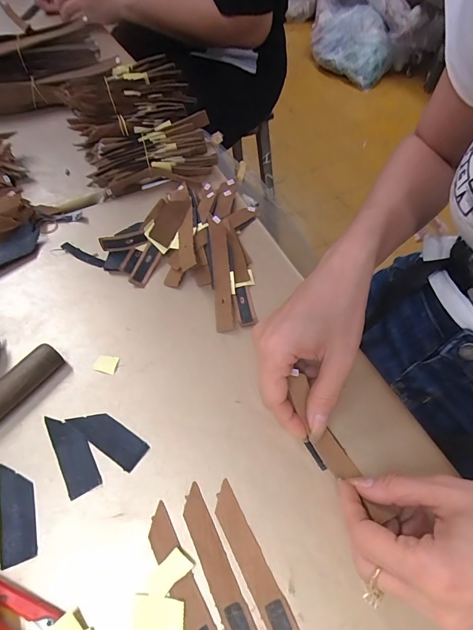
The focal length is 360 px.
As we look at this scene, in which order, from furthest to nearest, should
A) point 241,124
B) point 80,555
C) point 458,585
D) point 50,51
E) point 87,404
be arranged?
point 241,124, point 50,51, point 87,404, point 80,555, point 458,585

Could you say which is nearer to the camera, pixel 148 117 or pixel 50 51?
pixel 148 117

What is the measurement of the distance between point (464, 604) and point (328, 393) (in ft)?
0.407

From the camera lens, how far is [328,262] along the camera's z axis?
0.870 feet

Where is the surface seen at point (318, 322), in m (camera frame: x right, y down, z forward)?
(0.056, 0.005, 0.244)

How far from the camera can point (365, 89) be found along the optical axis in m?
1.869

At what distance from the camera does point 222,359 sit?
1.037 feet

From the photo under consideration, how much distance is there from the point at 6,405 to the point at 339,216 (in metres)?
1.431

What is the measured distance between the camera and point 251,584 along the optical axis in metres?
0.225

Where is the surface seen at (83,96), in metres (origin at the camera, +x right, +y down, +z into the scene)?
(-0.194, -0.277, 0.457)

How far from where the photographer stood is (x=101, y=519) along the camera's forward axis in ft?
0.813

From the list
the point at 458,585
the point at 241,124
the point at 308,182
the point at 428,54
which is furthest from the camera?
the point at 428,54

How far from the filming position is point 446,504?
201 millimetres

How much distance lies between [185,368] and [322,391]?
11.9 cm

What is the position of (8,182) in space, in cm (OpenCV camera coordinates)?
(-27.3, -15.9, 43.2)

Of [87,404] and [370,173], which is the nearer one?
[87,404]

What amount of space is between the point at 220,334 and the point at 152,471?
0.126 metres

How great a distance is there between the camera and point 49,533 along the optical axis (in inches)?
9.57

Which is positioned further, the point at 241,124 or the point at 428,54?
the point at 428,54

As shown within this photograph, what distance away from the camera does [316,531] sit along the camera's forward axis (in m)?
0.245

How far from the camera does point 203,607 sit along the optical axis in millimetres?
219

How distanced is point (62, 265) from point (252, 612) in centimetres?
33.9

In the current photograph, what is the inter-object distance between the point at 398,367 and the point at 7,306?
1.319ft
